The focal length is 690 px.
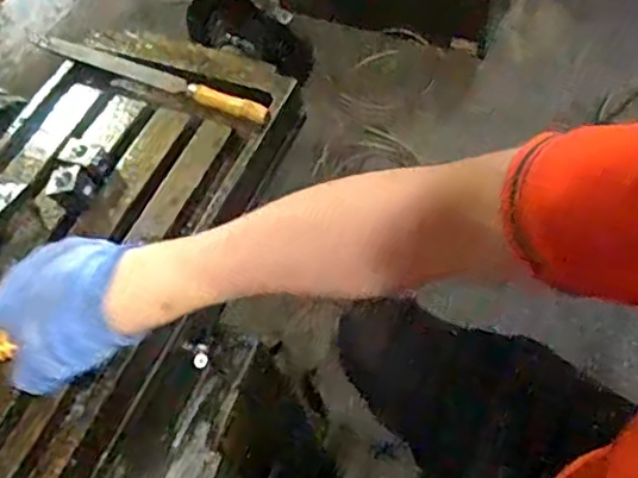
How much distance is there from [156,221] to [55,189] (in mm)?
89

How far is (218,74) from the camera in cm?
68.9

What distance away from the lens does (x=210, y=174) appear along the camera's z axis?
2.008 feet

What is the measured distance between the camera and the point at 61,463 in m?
0.53

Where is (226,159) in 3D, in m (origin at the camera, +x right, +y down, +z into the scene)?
(-0.081, -0.071, 0.613)

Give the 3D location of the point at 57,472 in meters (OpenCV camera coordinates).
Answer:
(-0.187, 0.167, 0.526)

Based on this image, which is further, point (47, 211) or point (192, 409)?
point (192, 409)

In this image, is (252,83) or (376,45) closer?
(252,83)

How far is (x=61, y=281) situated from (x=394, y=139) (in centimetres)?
128.3

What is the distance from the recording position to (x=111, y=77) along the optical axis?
2.303 feet

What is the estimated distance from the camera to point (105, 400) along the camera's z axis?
553 millimetres

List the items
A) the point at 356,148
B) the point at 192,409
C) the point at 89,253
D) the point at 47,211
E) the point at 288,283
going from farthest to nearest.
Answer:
the point at 356,148 > the point at 192,409 > the point at 47,211 > the point at 89,253 > the point at 288,283

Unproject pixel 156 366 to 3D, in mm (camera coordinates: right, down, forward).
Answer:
(-132, 104, 586)

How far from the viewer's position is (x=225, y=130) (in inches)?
24.12

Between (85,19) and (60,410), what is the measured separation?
1886 millimetres

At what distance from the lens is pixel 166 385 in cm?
67.2

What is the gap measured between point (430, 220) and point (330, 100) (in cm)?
129.0

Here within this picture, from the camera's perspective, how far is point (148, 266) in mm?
427

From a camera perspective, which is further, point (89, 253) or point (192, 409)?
point (192, 409)

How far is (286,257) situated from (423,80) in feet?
4.24

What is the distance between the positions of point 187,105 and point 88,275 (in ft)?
0.90

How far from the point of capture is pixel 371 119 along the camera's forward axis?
1.64 metres

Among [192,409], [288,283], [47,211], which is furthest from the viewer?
[192,409]
